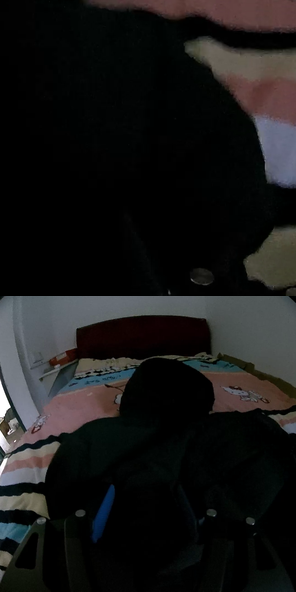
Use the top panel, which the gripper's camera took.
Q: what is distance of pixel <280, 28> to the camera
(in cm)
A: 35.0 centimetres.
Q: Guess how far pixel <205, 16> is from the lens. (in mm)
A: 342 millimetres.
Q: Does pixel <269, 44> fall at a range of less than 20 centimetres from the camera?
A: No.
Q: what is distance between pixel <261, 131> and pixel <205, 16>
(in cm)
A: 14.9 centimetres.
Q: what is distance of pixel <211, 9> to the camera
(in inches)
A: 13.8 inches.
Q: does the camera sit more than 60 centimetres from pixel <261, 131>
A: No.
